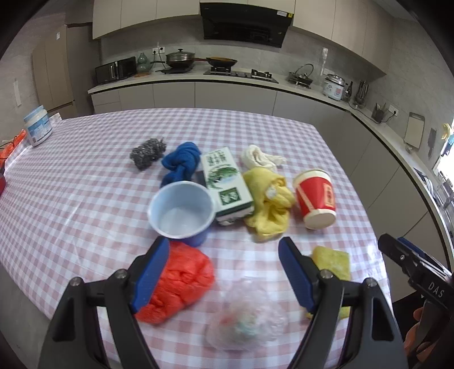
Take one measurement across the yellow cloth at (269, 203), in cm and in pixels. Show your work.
True size ≈ 9.7 cm
Opposite edges: (268, 169), (271, 237)
Size in the image = √((271 - 268)² + (237 - 169)²) = 68 px
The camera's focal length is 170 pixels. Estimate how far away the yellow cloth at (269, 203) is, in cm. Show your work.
Depth = focal length × true size / size in the image = 170 × 9.7 / 68 = 24.2 cm
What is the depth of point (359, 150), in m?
1.26
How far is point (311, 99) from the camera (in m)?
1.36
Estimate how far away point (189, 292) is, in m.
0.15
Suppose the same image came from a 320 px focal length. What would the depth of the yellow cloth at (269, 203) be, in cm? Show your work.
Depth = focal length × true size / size in the image = 320 × 9.7 / 68 = 45.6 cm
